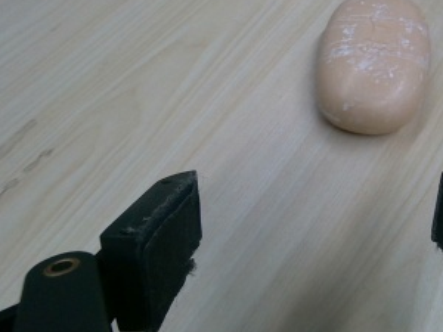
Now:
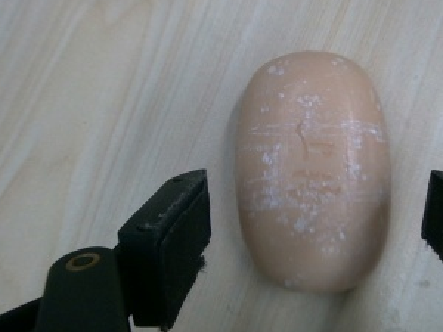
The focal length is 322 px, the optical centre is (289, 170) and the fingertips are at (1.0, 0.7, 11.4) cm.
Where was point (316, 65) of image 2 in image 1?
out of view
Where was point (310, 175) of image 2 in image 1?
[374, 40]
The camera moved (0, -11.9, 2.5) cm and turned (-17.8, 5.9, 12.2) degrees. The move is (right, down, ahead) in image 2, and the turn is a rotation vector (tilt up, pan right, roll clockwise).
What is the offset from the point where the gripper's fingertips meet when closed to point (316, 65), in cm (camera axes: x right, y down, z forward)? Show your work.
Match in image 1: out of view, so can't triangulate
Depth by eye ≈ 11.9 cm
Right of the camera = (x - centre x) × depth / focal length = (316 - 289) × 11.9 / 322 = 1.0 cm
Down from the camera = (y - centre y) × depth / focal length = (65 - 170) × 11.9 / 322 = -3.9 cm
Offset = (right, down, depth) - fingertips = (1.0, -3.9, 11.9) - (1.0, 0.7, 11.4) = (0.0, -4.6, 0.5) cm
Would closing now pinch that exact spot? no
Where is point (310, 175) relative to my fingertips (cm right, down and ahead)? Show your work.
Match in image 1: (374, 40)
Lens distortion: small
Without the rotation = (374, 40) rotated by (17.8, -5.9, -12.2) degrees = (307, -109)
Disparity in y = -109 - 175 = -284 px
Pixels from centre = -109 - 170 = -279 px
Depth = (focal length × move down - pixels from centre × move ahead) / disparity = (322 × (-11.9) - (-279) × 2.5) / (-284) = (-3831.8 - (-697.5)) / (-284) = -3134.3 / (-284) = 11.0 cm
Right of the camera = (x - centre x) × depth / focal length = (310 - 289) × 11.0 / 322 = 0.7 cm
Down from the camera = (y - centre y) × depth / focal length = (175 - 170) × 11.0 / 322 = 0.2 cm
Offset = (right, down, depth) - fingertips = (0.7, 0.2, 11.0) - (1.0, 0.7, 11.4) = (-0.3, -0.5, -0.4) cm
Would closing now pinch that exact spot? yes
